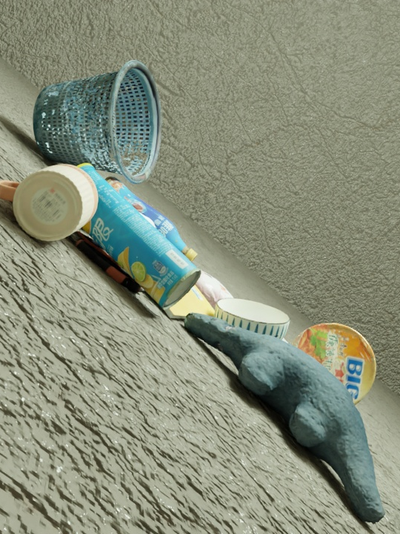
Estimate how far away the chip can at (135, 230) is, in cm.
87.8
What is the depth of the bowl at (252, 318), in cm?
105.9
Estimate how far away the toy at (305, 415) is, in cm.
88.4
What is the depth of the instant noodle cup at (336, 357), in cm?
119.6
